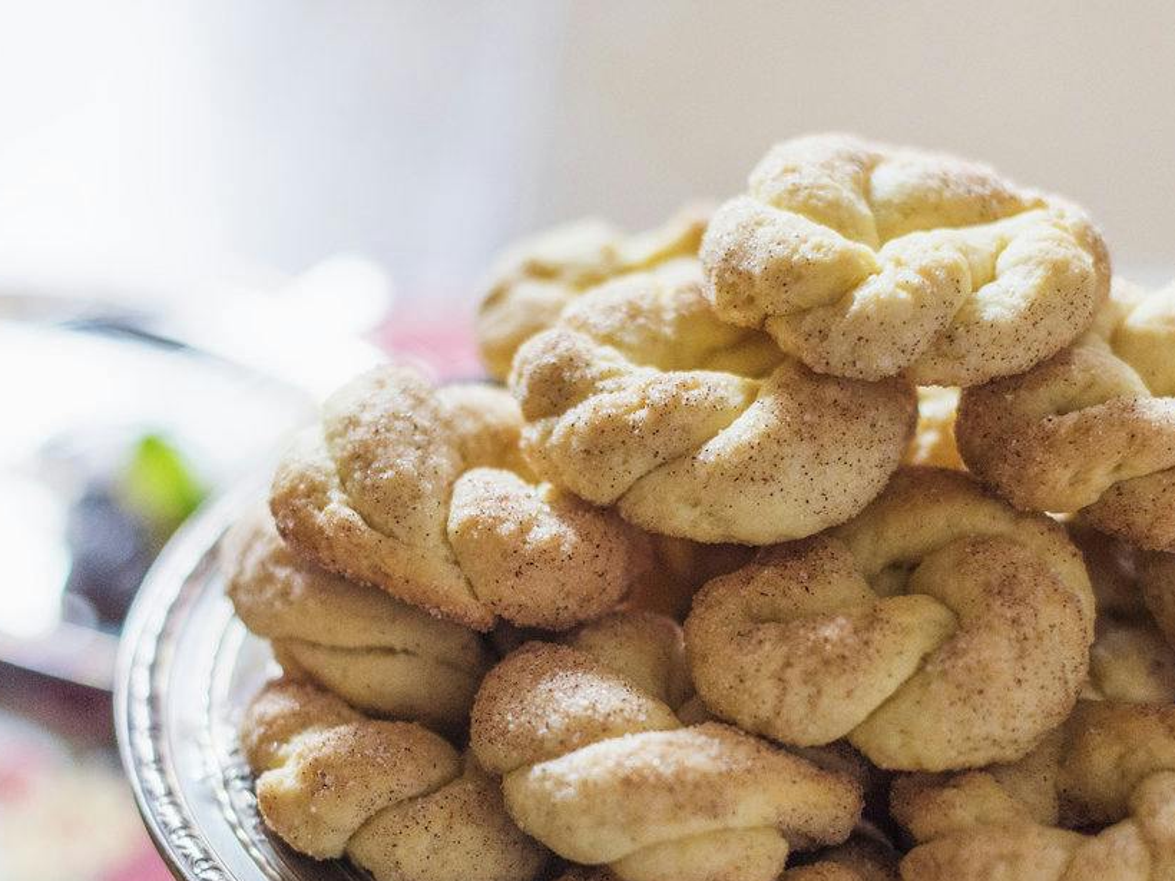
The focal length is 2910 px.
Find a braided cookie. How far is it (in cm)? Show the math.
Pixel: (903, 265)
Opposite edges: (701, 239), (1105, 291)
Apparent span = √((1105 − 701)² + (291 − 239)²) = 407 px
Real span ≈ 6.6 cm
Distance from the camera = focal length × real span ÷ apparent span = 2910 × 6.6 ÷ 407 = 47.2 cm
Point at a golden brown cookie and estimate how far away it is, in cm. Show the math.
Pixel: (906, 632)
Opposite edges: (695, 658), (1095, 606)
Apparent span = √((1095 − 695)² + (658 − 606)²) = 403 px
Real span ≈ 6.6 cm
Distance from the camera = focal length × real span ÷ apparent span = 2910 × 6.6 ÷ 403 = 47.7 cm
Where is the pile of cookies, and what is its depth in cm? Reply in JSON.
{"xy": [838, 592], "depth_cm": 48.1}
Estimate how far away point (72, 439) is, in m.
0.740
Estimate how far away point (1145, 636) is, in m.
0.504
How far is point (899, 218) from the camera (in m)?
0.494
